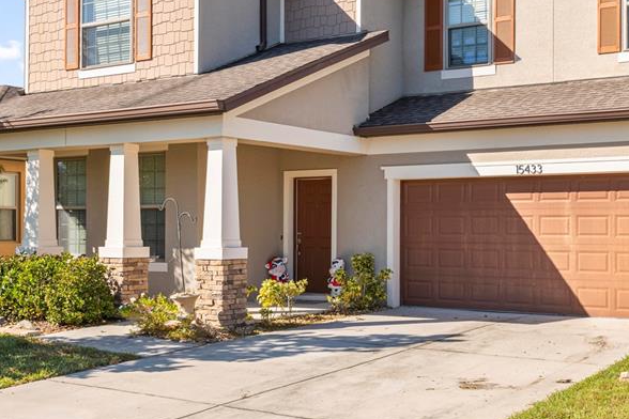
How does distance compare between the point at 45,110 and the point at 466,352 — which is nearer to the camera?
the point at 466,352

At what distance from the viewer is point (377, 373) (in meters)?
8.81

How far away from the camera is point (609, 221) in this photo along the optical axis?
487 inches

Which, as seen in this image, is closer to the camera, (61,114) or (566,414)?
(566,414)

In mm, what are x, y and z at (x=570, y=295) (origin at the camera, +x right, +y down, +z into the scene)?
(3992, 1342, 12763)

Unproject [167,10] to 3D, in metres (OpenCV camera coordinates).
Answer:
(-2.52, -3.44, 14.91)

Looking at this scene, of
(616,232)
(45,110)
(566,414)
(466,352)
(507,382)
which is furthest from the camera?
(45,110)

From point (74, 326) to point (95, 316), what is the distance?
328mm

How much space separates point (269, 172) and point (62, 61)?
4569 mm

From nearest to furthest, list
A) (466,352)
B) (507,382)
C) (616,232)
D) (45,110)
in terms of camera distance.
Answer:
(507,382) → (466,352) → (616,232) → (45,110)

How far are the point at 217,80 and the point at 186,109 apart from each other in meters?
1.71

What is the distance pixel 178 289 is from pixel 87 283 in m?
2.65

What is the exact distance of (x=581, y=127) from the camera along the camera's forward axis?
12.4m

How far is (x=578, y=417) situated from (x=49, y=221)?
1058 centimetres

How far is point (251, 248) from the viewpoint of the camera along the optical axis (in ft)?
49.9

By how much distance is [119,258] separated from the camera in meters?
12.9

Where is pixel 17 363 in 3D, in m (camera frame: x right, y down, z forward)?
(-3.30, 1.73, 9.68)

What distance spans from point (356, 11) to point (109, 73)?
4650mm

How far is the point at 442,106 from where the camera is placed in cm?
1459

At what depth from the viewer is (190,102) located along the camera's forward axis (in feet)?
38.4

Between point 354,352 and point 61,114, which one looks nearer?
point 354,352

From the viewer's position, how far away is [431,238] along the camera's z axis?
14.3 meters

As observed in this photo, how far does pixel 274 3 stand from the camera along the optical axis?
630 inches
